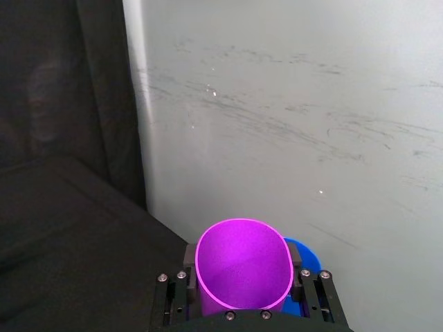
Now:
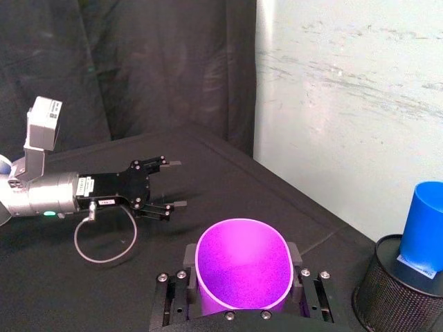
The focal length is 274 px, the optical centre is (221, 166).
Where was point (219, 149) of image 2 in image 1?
[85, 188]
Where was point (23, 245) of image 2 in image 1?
out of view
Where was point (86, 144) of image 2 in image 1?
out of view
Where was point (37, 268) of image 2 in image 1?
out of view
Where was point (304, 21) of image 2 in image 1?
[175, 38]
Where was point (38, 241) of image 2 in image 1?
out of view
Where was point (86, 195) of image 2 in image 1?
out of view
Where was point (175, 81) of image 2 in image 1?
[25, 107]
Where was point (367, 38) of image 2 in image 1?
[233, 59]
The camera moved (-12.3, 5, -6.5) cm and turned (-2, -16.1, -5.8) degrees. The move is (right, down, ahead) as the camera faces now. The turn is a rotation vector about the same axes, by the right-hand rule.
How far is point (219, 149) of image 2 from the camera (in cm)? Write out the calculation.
Same point in image 1: (85, 188)
Lens distortion: small
Corrected for the turn = (85, 188) rotated by (2, 16.1, 5.8) degrees = (170, 168)
Shift in x = 170 - 219 = -49 px
Pixels from centre = 170 - 221 = -51 px
Depth = (focal length × move right - pixels from centre × move ahead) / shift = (274 × (-12.3) - (-51) × (-6.5)) / (-49) = (-3370.2 - 331.5) / (-49) = -3701.7 / (-49) = 75.5 cm
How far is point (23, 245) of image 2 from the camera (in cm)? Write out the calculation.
Same point in image 1: out of view, so can't triangulate
Depth ≈ 44.8 cm
